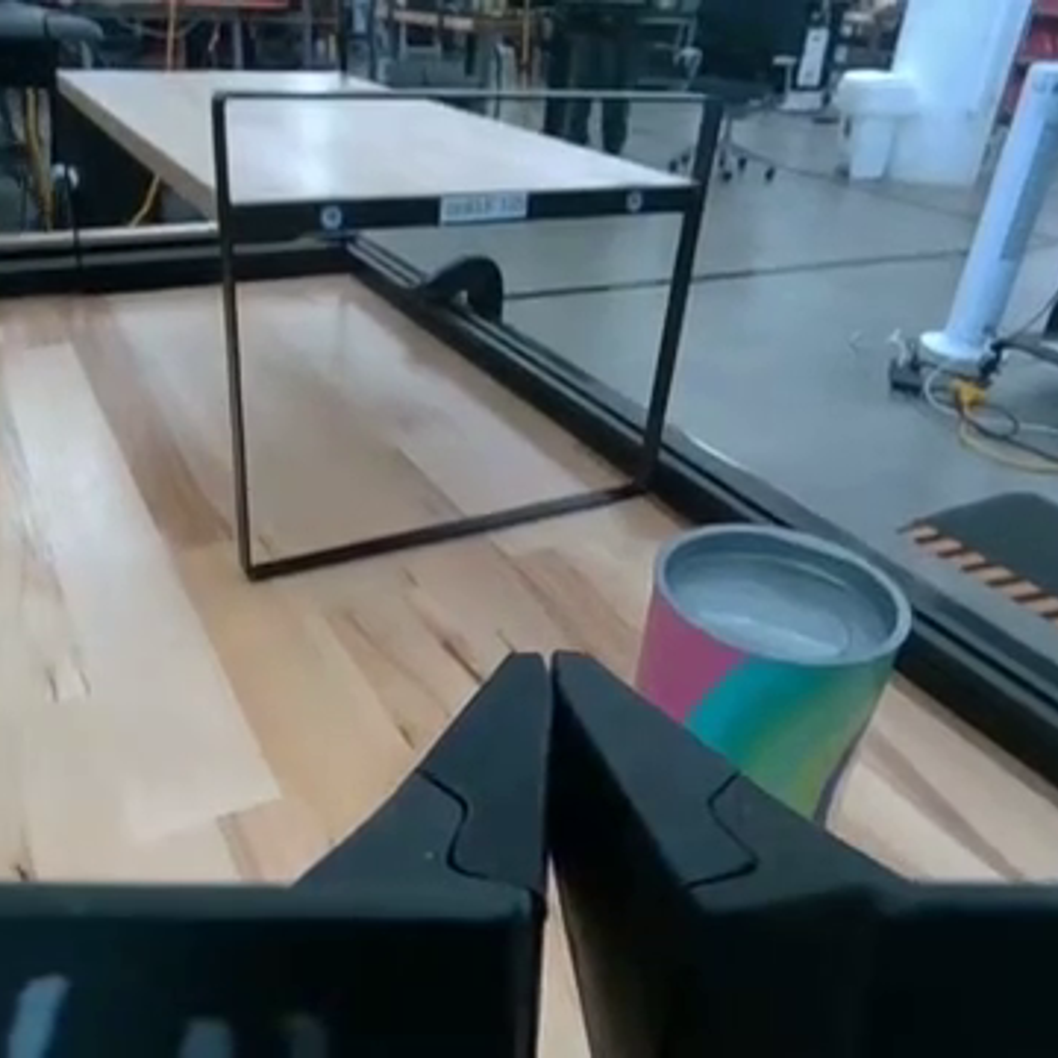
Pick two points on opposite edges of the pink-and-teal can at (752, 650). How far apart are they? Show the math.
Physical span ≈ 6.0 cm
Opposite edges: (651, 604), (875, 707)
Apparent span = √((875 − 651)² + (707 − 604)²) = 247 px
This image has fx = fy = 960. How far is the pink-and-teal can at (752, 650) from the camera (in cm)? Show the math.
Distance = focal length × physical span / apparent span = 960 × 6.0 / 247 = 23.3 cm
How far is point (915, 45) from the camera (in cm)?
361.2
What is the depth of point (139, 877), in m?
0.259
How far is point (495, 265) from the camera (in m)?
0.693
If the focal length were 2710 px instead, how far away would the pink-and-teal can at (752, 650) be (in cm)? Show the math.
Distance = focal length × physical span / apparent span = 2710 × 6.0 / 247 = 65.8 cm
